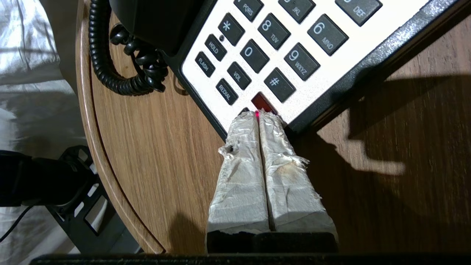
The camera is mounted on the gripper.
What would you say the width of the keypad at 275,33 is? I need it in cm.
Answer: 1.0 cm
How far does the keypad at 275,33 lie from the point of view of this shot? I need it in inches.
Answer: 4.6 in
